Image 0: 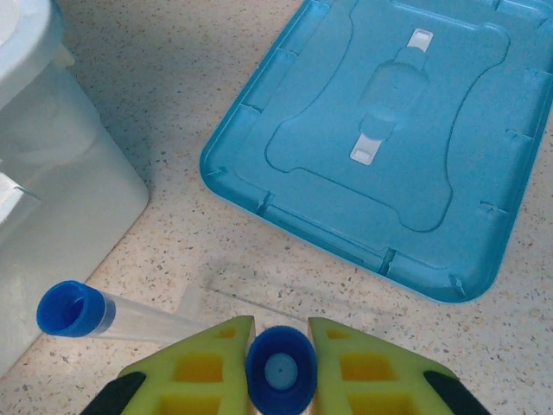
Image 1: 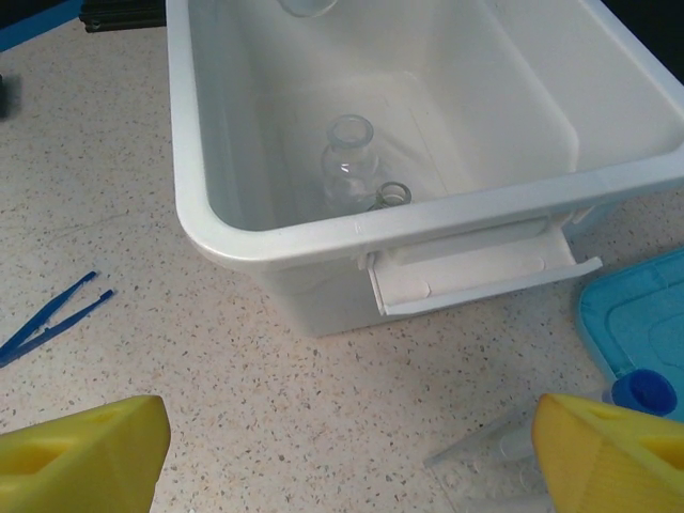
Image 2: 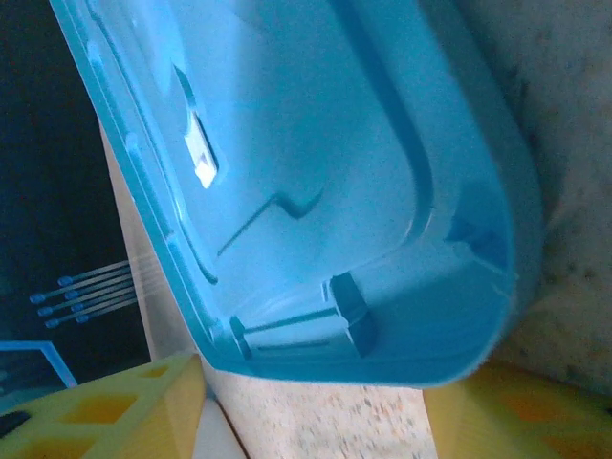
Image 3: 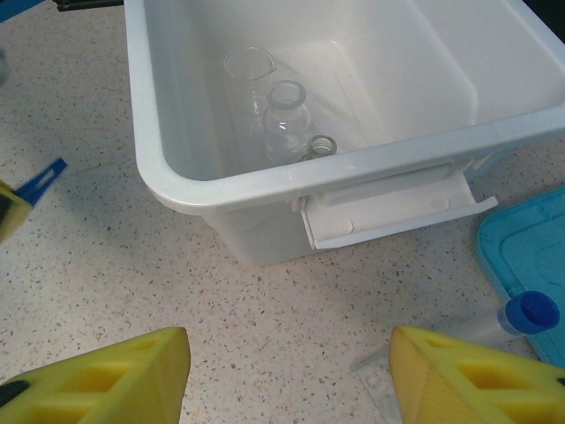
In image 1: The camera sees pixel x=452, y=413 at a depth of 28.8cm.
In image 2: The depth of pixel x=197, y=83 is 14.8cm.
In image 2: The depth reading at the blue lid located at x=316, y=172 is 10.7cm.
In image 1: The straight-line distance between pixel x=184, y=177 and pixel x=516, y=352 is 25.9cm.
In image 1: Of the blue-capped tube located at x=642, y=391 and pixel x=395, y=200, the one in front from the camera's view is the blue-capped tube located at x=642, y=391.
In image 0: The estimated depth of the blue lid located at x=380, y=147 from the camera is 28.9cm.
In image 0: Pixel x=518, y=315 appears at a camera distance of 23.9cm.
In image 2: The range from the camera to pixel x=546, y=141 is 6.0cm.
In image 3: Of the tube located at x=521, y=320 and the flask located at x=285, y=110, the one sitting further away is the flask.
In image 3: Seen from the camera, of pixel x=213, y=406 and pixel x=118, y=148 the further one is pixel x=118, y=148.
